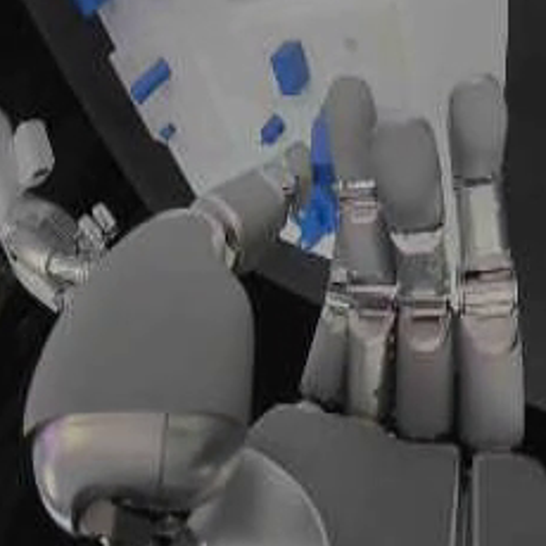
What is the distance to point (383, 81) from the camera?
5.86 inches

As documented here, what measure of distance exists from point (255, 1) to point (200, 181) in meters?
0.269

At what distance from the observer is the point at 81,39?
1.290 ft

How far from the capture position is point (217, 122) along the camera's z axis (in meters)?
0.286

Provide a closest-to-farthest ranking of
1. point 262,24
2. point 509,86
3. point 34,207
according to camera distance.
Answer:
point 509,86 → point 262,24 → point 34,207

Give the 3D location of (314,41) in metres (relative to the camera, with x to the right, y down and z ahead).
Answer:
(0.022, -0.102, 0.156)

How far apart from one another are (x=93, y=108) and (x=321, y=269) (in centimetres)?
54.3

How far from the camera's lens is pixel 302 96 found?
0.198 meters

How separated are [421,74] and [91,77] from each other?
555 mm

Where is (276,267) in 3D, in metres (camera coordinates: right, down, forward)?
(0.005, -0.007, 0.474)

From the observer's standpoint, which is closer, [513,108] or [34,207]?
[513,108]

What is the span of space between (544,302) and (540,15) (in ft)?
0.572

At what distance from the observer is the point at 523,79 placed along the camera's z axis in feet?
0.365

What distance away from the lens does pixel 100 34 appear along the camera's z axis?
1.137 feet

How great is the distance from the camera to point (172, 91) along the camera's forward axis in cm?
28.5

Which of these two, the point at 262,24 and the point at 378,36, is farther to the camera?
the point at 262,24

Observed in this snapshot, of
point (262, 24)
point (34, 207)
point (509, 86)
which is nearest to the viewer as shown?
point (509, 86)

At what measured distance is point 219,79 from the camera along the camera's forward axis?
0.240 metres

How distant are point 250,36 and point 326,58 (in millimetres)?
57

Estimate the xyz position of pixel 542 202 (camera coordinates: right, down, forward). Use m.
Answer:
(0.158, -0.029, 0.144)

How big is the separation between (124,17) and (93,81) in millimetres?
274

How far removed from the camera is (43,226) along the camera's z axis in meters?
0.313
